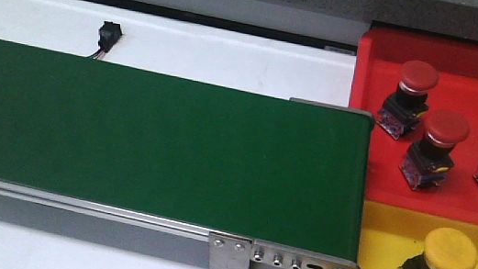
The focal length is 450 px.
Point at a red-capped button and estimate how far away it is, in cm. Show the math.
Position in the image: (418, 75)
Edges: (400, 76), (438, 76)
Apparent span = 438 - 400 = 38 px
Real span ~ 3.5 cm
Distance = focal length * real span / apparent span = 450 * 3.5 / 38 = 41.4 cm
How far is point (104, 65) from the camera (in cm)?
42.4
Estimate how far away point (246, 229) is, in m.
0.335
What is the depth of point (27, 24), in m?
0.562
